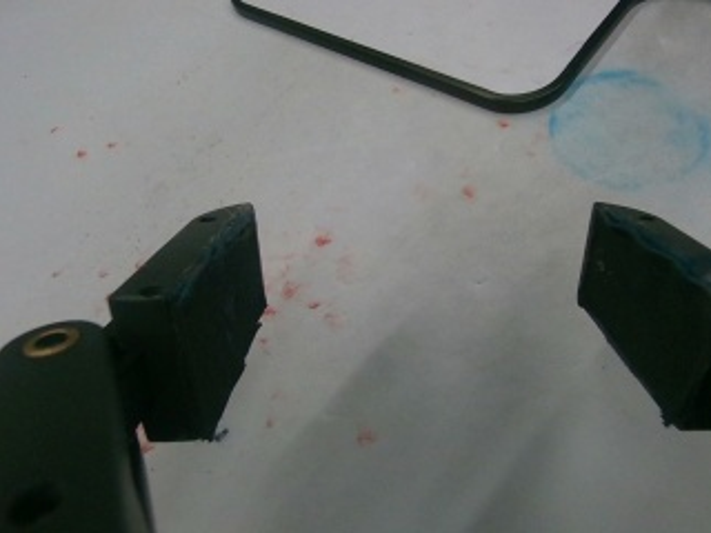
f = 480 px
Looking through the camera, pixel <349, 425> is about 11.7 centimetres away.
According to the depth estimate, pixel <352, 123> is 16.8 centimetres from the camera.
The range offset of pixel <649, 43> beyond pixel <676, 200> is 2.9 centimetres.
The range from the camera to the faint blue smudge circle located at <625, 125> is 14.1 centimetres.
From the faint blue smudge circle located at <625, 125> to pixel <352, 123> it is 8.8 centimetres.
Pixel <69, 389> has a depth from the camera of 6.7 centimetres.
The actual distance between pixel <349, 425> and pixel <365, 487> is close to 1.5 centimetres.
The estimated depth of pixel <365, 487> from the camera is 11.0 centimetres.
